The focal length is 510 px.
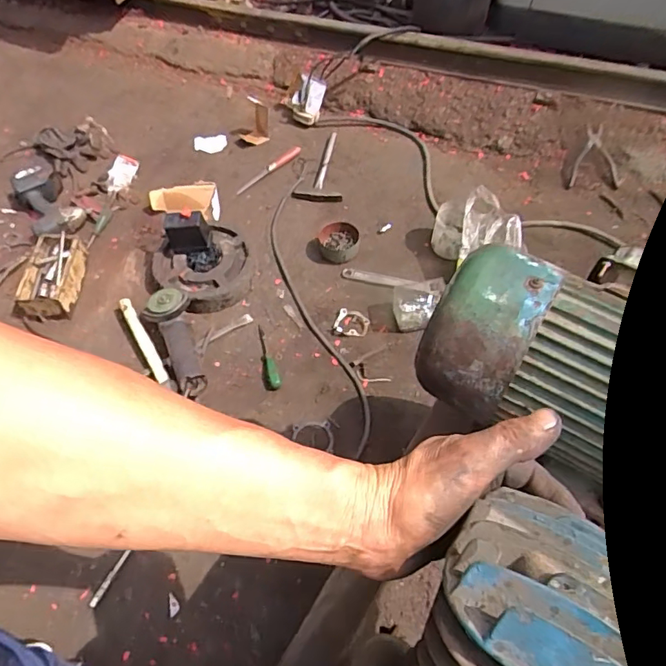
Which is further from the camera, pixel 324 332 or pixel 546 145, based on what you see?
pixel 546 145

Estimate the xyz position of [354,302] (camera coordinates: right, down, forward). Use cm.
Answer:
(5.3, -7.5, 124.7)

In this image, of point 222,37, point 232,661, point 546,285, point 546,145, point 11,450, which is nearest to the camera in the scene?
point 11,450

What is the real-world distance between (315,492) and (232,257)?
1.041m

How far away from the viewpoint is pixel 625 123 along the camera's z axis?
1.526m

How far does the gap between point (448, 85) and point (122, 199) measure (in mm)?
1026

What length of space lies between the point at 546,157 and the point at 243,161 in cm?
91.0

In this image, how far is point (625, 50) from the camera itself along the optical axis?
210.0 centimetres

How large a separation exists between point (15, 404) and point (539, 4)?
2.202 m

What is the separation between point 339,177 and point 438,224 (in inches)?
14.48

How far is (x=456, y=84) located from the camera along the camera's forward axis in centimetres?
156.2

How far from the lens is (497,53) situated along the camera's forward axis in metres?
1.592

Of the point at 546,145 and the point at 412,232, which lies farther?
the point at 546,145

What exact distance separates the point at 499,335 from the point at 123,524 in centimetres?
33.7

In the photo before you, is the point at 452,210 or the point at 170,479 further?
the point at 452,210

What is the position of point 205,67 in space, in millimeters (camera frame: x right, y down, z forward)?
(-428, -891, 1716)

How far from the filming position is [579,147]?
4.977ft

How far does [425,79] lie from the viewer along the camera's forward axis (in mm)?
1580

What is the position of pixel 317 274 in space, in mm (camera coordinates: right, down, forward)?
(-40, -149, 1301)

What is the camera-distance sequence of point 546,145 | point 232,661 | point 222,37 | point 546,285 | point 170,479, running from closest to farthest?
point 170,479
point 546,285
point 232,661
point 546,145
point 222,37

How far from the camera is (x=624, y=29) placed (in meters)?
2.024

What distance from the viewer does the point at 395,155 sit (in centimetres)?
158.2

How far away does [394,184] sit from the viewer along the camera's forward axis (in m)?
1.527
